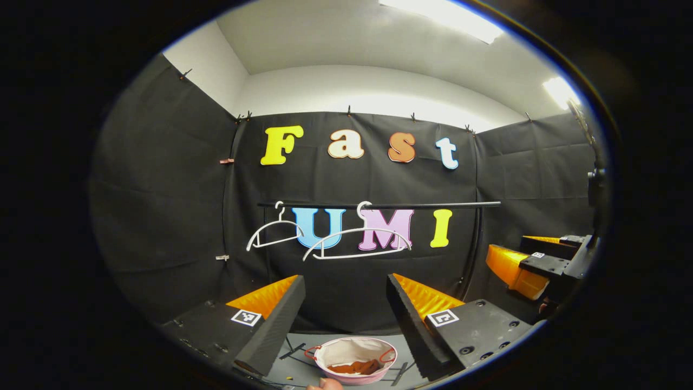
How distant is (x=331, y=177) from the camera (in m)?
1.059

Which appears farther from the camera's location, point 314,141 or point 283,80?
point 283,80

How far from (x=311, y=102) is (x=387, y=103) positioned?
0.737 m

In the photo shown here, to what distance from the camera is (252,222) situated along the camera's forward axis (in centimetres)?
101.0

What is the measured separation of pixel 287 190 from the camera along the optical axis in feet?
3.399

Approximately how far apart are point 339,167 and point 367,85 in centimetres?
120.1

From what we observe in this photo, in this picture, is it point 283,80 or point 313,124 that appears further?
point 283,80

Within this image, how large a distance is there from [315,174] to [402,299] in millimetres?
1017

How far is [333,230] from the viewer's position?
1.012 meters

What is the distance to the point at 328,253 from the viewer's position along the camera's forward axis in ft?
3.297

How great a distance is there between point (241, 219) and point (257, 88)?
5.665 ft

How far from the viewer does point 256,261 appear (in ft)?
3.236

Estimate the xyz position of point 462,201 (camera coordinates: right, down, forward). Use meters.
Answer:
(0.792, 0.017, 0.992)

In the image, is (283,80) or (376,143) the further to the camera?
(283,80)

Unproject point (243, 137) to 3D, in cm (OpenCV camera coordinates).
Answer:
(-77.1, -52.4, 105.0)

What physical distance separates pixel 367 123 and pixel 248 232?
1180mm

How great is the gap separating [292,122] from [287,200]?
0.642 metres

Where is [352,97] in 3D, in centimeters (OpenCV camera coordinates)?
(5.9, -111.5, 140.3)

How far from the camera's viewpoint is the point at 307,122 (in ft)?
3.595

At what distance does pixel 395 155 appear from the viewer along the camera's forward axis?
3.455 feet

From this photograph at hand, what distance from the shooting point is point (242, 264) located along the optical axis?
953 mm
